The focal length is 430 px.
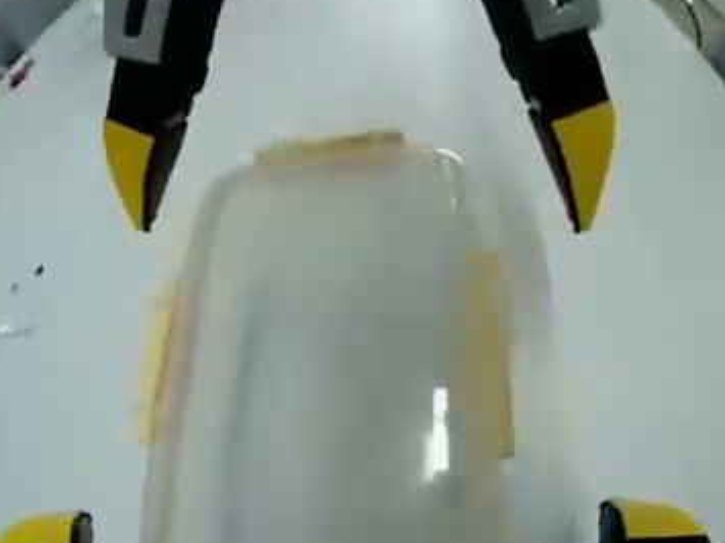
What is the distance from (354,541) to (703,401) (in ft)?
0.58

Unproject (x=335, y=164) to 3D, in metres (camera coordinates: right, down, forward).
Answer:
(-0.016, -0.066, 0.261)

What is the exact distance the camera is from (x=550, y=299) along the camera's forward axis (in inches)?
7.73

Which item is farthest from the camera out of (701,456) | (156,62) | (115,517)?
(115,517)

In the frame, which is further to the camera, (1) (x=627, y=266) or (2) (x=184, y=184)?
(2) (x=184, y=184)

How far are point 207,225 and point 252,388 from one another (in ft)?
0.37

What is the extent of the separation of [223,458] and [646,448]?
196 mm

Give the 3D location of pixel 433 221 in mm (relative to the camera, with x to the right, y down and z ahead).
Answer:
(38, -27, 227)

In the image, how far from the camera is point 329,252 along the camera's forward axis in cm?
22.9

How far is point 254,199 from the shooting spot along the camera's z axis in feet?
0.85

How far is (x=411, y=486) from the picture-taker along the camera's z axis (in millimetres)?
163

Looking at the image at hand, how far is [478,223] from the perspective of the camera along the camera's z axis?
0.22 meters

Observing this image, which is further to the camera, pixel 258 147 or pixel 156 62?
pixel 258 147

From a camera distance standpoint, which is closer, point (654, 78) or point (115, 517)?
point (115, 517)

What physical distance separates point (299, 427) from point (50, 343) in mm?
198

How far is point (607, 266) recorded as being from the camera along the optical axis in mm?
199

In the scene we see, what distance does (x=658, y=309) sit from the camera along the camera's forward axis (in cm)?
18.3

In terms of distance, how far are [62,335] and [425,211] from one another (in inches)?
9.79

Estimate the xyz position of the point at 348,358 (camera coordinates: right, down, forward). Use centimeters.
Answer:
(-0.7, 4.0, 19.7)

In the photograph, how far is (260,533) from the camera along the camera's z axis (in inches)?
6.33

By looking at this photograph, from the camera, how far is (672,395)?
0.526 ft

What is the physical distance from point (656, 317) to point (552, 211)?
80 mm

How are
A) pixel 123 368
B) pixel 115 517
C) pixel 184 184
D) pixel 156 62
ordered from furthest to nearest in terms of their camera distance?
pixel 184 184
pixel 123 368
pixel 115 517
pixel 156 62
